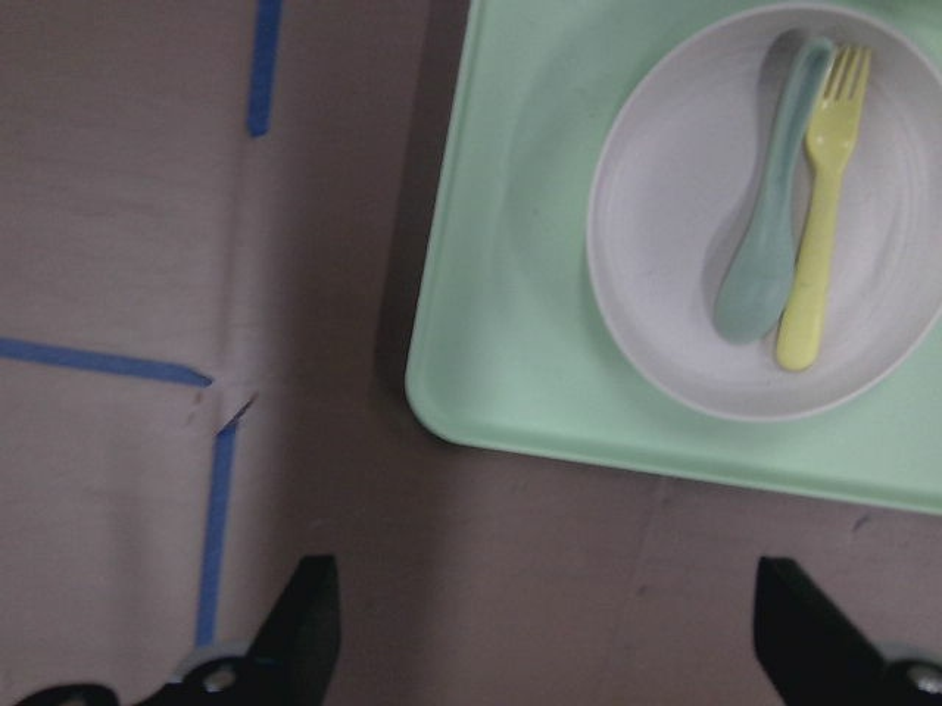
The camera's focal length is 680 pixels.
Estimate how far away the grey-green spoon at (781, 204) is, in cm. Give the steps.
Physical span ≈ 15.4 cm
Edge pixels: (738, 342), (832, 44)
Span in pixels = √((832 − 738)² + (342 − 44)²) = 312 px
Distance = focal length × physical span ÷ span in pixels = 680 × 15.4 ÷ 312 = 33.6 cm
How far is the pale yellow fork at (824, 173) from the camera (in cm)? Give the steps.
Physical span ≈ 16.5 cm
Edge pixels: (789, 369), (848, 45)
Span in pixels = √((848 − 789)² + (369 − 45)²) = 329 px
Distance = focal length × physical span ÷ span in pixels = 680 × 16.5 ÷ 329 = 34.1 cm
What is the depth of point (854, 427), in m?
0.396
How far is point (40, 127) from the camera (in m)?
0.309
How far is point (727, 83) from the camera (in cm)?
33.7
